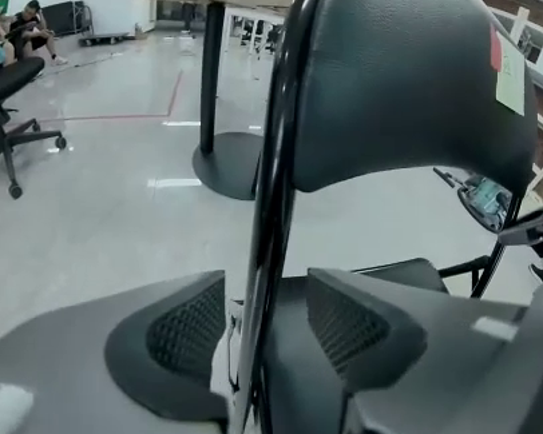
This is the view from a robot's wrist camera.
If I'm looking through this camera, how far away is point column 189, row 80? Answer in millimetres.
1660 mm
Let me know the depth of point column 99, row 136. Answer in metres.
0.918 m
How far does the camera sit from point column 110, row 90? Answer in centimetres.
127.3 cm
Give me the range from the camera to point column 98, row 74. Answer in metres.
1.453 m
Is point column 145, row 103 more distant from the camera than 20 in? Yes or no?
yes
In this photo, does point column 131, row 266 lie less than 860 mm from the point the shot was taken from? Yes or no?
yes
